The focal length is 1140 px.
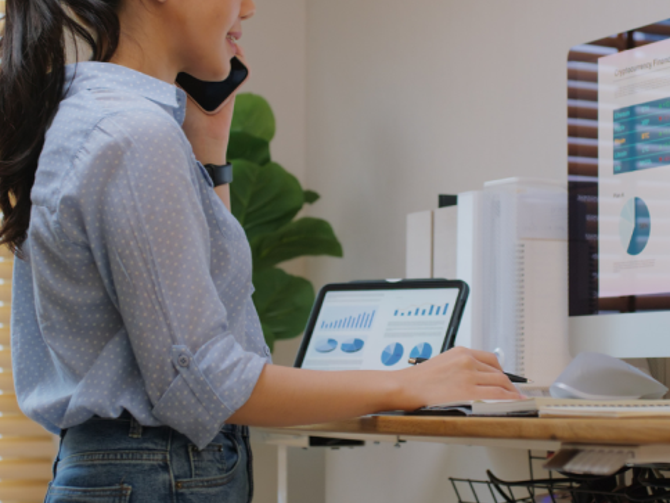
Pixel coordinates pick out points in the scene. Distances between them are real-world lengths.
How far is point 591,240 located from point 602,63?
25cm

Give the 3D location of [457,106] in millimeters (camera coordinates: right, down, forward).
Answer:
(262, -310, 2425)

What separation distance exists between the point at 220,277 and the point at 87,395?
161mm

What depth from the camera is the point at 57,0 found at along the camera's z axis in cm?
104

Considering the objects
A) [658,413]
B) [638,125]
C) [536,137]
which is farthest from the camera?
[536,137]

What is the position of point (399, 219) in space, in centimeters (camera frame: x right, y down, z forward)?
(15, -8, 269)

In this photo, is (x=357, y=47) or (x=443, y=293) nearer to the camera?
(x=443, y=293)

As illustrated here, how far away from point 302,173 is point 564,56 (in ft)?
4.48

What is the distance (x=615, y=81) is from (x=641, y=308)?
317mm

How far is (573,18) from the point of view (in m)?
2.03

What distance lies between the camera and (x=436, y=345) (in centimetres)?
160

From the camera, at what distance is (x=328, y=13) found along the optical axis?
3134mm

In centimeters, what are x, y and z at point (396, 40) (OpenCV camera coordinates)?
(15, -50, 271)

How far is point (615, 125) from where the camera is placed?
1.55m

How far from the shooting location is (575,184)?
1633mm

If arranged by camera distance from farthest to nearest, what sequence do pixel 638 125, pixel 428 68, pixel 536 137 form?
pixel 428 68, pixel 536 137, pixel 638 125

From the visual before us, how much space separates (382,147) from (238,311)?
70.5 inches

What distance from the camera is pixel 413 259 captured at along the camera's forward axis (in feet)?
6.40

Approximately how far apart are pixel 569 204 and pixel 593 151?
97 millimetres

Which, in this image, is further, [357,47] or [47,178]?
[357,47]

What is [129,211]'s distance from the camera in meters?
0.89

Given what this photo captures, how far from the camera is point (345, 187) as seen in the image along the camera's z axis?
3.02 m
